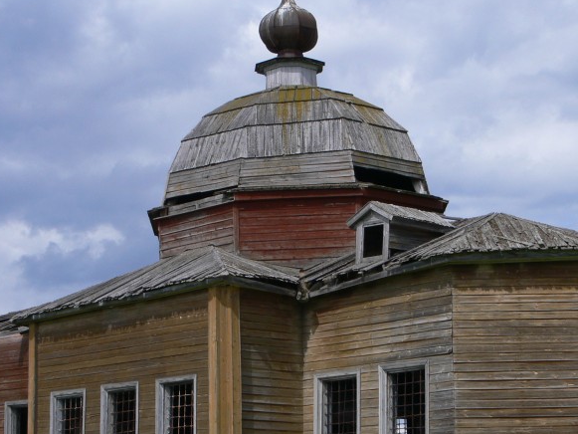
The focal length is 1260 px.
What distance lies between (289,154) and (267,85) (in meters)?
4.82

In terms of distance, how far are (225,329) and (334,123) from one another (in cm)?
702

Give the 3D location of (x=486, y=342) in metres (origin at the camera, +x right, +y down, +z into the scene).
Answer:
(3.32, 2.11, 21.05)

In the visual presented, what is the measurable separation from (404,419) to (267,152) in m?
7.89

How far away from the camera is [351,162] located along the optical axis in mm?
27370

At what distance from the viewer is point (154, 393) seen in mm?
24072

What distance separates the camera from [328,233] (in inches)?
1057

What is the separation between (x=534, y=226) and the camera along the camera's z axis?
75.1ft

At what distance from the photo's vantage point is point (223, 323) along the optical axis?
22.9 m

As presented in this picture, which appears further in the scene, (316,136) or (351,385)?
(316,136)

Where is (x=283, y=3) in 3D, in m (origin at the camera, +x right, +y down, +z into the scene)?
(-0.15, -5.45, 32.43)

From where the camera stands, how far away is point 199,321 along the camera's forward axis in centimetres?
2340

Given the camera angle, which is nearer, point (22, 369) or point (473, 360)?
point (473, 360)

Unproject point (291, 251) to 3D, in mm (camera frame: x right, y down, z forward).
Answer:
(64, 734, 26857)

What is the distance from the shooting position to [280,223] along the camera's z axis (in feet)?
88.7

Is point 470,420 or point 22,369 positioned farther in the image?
point 22,369

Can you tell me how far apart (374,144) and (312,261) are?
3.29m

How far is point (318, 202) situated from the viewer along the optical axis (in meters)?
27.0

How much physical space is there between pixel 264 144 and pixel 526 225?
7327 millimetres

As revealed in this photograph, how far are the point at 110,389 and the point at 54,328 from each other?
2.41 metres

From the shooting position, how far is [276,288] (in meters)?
23.6
